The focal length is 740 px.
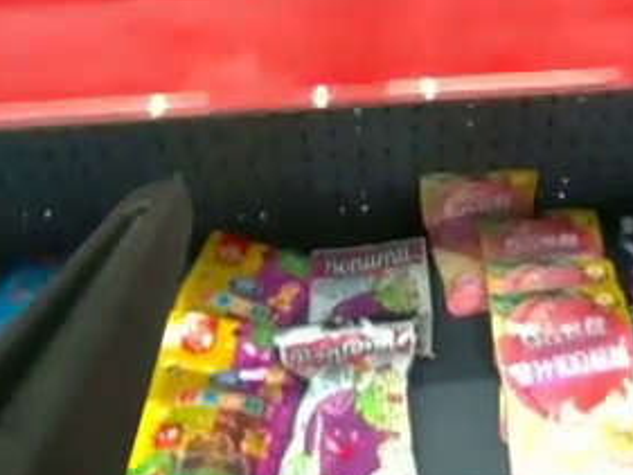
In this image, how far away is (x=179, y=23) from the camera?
239mm

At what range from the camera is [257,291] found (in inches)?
25.74

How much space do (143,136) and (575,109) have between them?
36.7 centimetres

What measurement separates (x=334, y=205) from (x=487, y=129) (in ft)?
0.518

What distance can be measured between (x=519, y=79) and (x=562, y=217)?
47.0 centimetres

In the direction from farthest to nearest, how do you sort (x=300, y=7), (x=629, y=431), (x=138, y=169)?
1. (x=138, y=169)
2. (x=629, y=431)
3. (x=300, y=7)

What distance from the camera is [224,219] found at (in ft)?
2.316

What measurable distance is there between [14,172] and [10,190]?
2.1 centimetres

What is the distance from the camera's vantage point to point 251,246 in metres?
0.686

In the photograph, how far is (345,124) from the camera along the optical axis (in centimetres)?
64.0

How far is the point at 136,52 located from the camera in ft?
0.797

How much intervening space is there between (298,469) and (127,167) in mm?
299

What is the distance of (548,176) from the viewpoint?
0.677 m

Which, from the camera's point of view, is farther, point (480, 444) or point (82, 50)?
point (480, 444)

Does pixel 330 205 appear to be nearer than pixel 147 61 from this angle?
No

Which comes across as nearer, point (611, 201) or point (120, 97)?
point (120, 97)

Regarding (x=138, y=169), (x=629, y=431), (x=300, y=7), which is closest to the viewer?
(x=300, y=7)

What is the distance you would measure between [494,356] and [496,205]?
156 millimetres

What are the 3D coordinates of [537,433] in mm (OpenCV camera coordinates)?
(163, 147, 540)

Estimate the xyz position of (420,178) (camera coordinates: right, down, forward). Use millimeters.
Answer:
(94, -53, 679)

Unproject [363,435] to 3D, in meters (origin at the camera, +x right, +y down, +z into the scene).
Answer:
(0.034, 0.145, 0.544)

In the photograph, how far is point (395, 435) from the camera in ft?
1.774

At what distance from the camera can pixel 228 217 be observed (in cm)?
70.5
